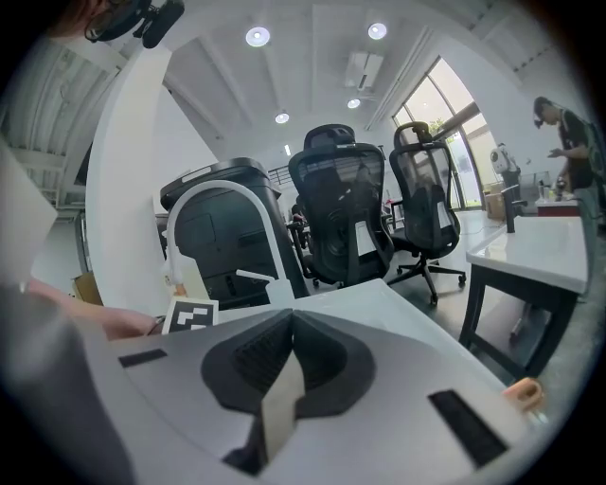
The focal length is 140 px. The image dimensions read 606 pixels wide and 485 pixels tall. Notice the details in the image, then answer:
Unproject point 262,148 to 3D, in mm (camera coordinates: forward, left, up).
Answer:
(4703, 1258, 3457)

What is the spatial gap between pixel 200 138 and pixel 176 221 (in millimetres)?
2826

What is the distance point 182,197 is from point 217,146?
5.942 m

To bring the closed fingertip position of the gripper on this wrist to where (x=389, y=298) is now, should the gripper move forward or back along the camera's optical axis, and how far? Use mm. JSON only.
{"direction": "forward", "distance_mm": 171}

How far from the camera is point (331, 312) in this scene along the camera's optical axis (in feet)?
1.029

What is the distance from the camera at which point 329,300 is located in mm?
347

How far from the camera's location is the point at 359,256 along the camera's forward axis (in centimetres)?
64.4

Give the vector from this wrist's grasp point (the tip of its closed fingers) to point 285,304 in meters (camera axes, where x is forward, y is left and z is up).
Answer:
(0.187, 0.017, -0.084)

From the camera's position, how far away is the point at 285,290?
296 mm

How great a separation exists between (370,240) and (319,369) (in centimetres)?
67.9

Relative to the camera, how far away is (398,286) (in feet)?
3.375

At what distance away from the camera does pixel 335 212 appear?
0.660 meters

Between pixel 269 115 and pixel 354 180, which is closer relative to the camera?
pixel 354 180

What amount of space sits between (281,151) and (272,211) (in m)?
5.361

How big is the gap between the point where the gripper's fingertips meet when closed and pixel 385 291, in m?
0.308

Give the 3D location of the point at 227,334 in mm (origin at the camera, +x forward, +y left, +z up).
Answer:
(63, 36, -49)

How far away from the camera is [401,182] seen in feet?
2.292

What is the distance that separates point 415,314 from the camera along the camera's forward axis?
198 millimetres

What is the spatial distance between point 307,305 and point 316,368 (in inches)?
11.16

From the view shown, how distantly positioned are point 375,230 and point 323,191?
343 mm

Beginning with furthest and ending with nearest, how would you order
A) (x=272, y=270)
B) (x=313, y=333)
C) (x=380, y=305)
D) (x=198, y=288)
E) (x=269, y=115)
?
1. (x=269, y=115)
2. (x=272, y=270)
3. (x=198, y=288)
4. (x=380, y=305)
5. (x=313, y=333)

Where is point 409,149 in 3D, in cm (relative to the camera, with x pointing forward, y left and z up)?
(61.7, -65.4, 53.4)

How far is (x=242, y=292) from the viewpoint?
0.540 metres

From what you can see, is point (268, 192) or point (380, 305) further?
point (268, 192)

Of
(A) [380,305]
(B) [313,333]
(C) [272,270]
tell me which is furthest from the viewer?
(C) [272,270]

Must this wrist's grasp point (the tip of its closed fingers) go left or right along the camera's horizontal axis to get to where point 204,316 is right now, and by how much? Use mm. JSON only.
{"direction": "left", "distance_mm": 111}

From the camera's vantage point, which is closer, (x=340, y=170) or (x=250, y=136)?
(x=340, y=170)
